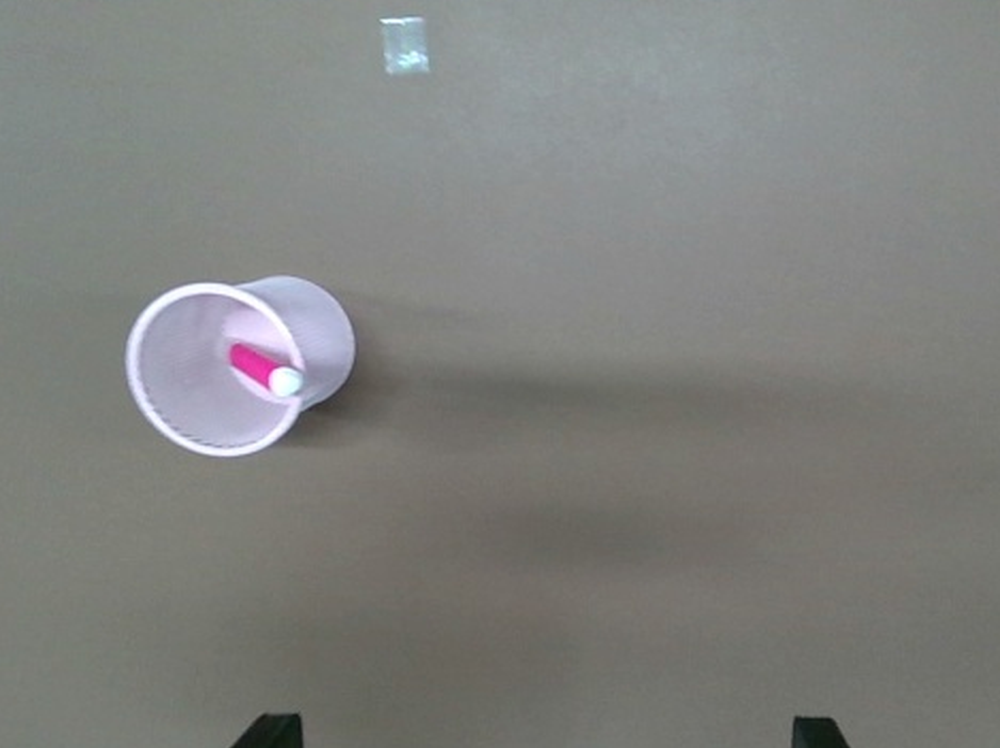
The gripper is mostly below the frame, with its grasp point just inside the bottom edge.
The separation between the fingertips and the pink marker @ (278, 378) measures 29.2 centimeters.
